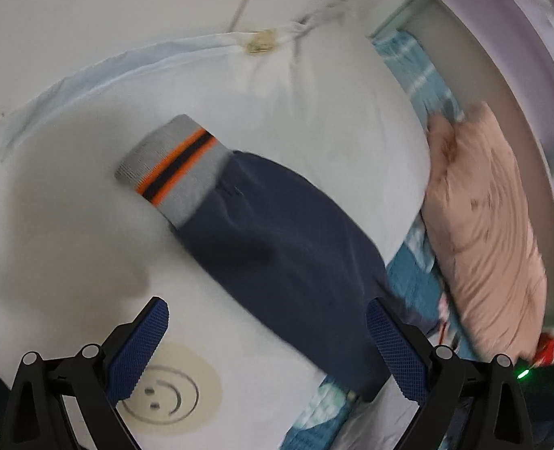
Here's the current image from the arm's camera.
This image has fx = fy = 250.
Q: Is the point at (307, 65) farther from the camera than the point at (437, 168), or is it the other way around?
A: The point at (437, 168)
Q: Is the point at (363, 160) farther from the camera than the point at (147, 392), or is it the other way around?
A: The point at (363, 160)
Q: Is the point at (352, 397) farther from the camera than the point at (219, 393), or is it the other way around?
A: The point at (352, 397)
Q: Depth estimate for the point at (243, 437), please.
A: Approximately 15.4 cm
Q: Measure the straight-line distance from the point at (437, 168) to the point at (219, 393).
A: Approximately 46.4 cm
